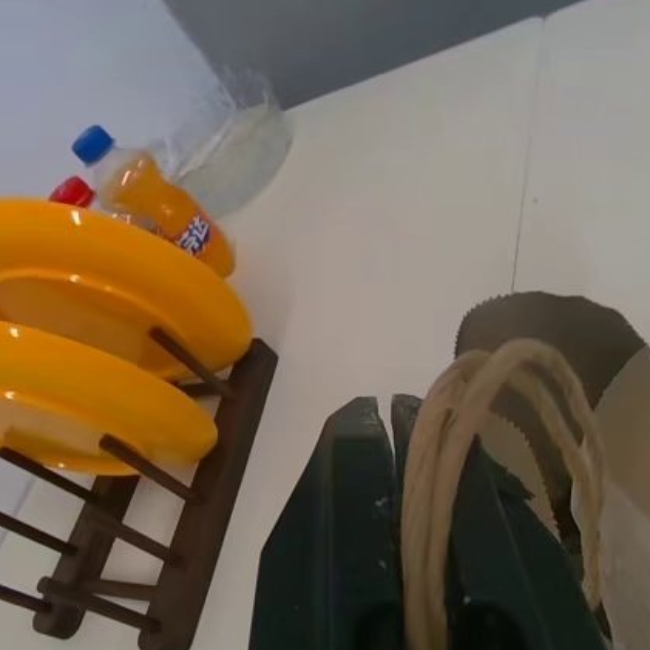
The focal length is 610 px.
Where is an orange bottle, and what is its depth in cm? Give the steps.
Position in the image: (127, 179)
Edges: (81, 134), (223, 276)
Size in the image = sqrt((223 - 81)**2 + (276 - 134)**2) = 201 px
Real size ~ 14.9 cm
Distance = focal length * real size / size in the image = 610 * 14.9 / 201 = 45.2 cm
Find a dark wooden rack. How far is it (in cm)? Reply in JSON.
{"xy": [206, 504], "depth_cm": 36.0}
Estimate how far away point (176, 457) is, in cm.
34.7
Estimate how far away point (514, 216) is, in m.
0.39
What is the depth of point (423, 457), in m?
0.07
